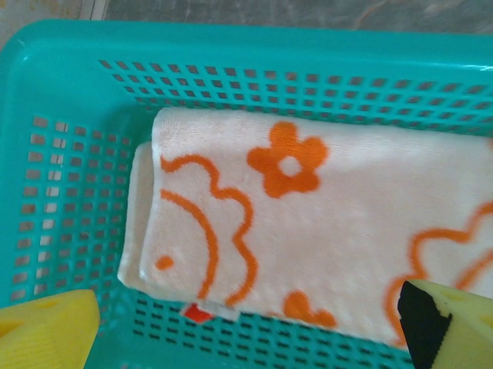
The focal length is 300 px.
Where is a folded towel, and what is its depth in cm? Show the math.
Pixel: (308, 231)
Opposite edges: (301, 321), (323, 122)
Apparent span = sqrt((323 - 301)**2 + (321 - 122)**2) = 200 px
True span ~ 12.9 cm
Distance = focal length * true span / apparent span = 300 * 12.9 / 200 = 19.4 cm
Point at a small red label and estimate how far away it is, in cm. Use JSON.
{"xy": [199, 311], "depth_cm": 22.5}
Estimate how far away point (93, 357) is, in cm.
23.8
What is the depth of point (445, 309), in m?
0.07
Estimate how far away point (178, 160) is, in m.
0.20
